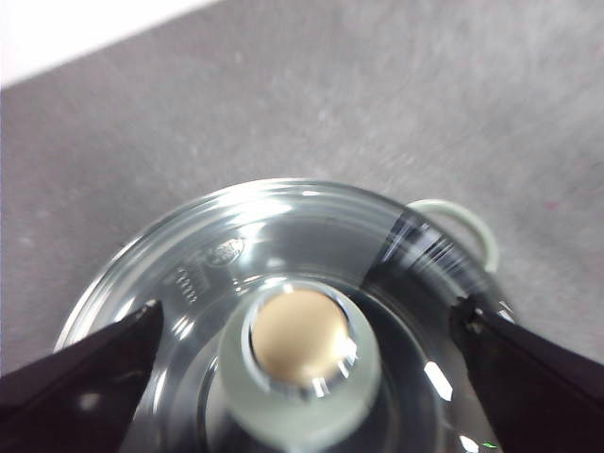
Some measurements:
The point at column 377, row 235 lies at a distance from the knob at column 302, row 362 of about 0.14 metres.
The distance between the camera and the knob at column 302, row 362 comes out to 0.17 metres.
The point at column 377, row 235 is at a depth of 0.29 metres.
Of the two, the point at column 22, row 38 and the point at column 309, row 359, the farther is the point at column 22, row 38.
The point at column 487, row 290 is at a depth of 0.26 metres.
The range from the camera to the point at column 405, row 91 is 0.55 metres.
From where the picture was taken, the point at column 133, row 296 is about 0.24 metres away.
